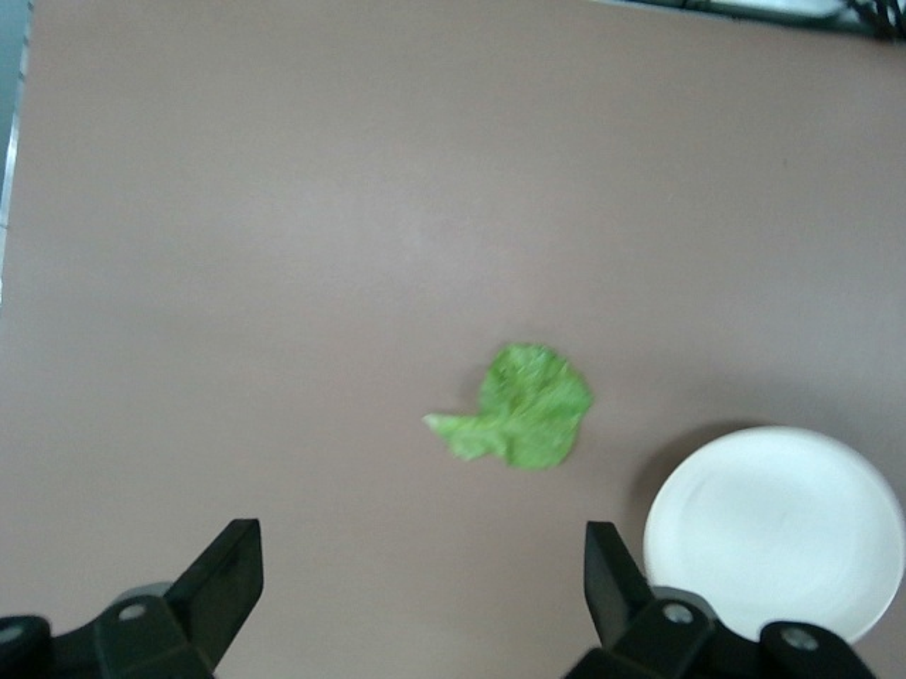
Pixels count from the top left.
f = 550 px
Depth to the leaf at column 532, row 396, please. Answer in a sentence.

The distance from the camera to the leaf at column 532, row 396 comes out to 0.563 m.

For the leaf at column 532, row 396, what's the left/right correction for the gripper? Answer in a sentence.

Lining my fingers up with the leaf at column 532, row 396 takes a sideways move of 0.087 m right.

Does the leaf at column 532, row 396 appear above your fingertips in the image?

Yes.

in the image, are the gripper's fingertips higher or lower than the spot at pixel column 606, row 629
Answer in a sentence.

In the image, the gripper's fingertips appear higher than the spot at pixel column 606, row 629.

